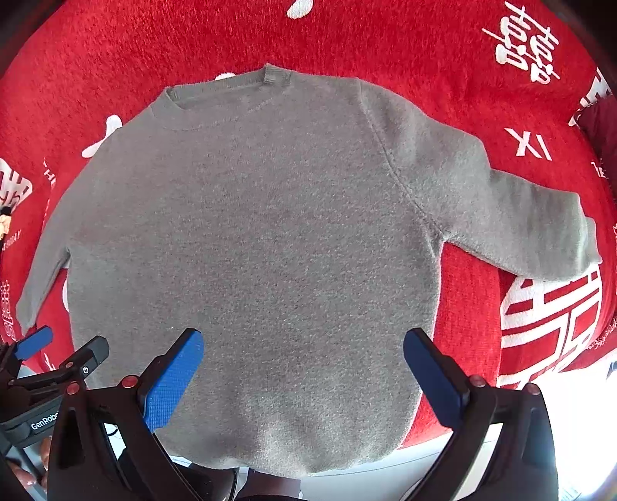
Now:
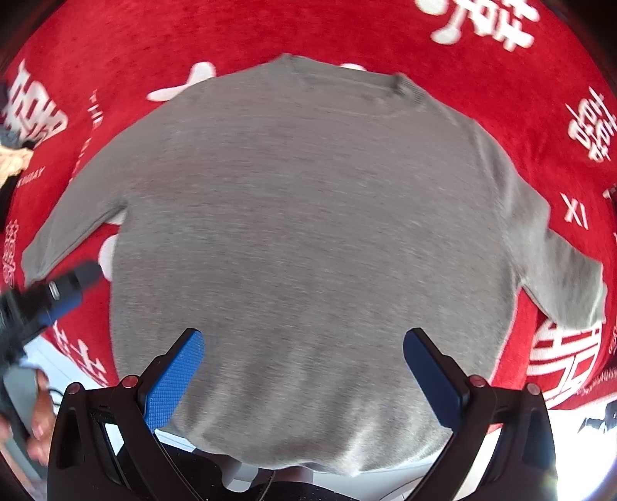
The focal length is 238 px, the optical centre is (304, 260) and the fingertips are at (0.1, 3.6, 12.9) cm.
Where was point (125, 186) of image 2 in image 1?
[68, 235]
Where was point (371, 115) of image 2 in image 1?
[236, 116]
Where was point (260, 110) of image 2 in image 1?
[146, 147]
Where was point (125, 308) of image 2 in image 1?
[82, 335]
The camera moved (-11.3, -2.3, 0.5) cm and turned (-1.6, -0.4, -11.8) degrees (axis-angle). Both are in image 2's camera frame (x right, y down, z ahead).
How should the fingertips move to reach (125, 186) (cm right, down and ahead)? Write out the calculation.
Match in image 1: (68, 235)
Lens distortion: too large to triangulate
Estimated depth ≈ 20.4 cm
Right of the camera ≈ -20.3 cm
Down from the camera ≈ -8.4 cm
From the fingertips = (right, down, depth) − fingertips = (-20.3, -8.4, 20.4) − (0.1, 3.6, 12.9) = (-20.4, -12.0, 7.5) cm
Would closing now pinch that exact spot? no
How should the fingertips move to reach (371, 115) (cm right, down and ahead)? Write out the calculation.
Match in image 1: (236, 116)
Lens distortion: too large to triangulate
Estimated depth ≈ 21.0 cm
Right of the camera ≈ 7.2 cm
Down from the camera ≈ -15.4 cm
From the fingertips = (right, down, depth) − fingertips = (7.2, -15.4, 21.0) − (0.1, 3.6, 12.9) = (7.1, -19.0, 8.1) cm
Would closing now pinch that exact spot? no
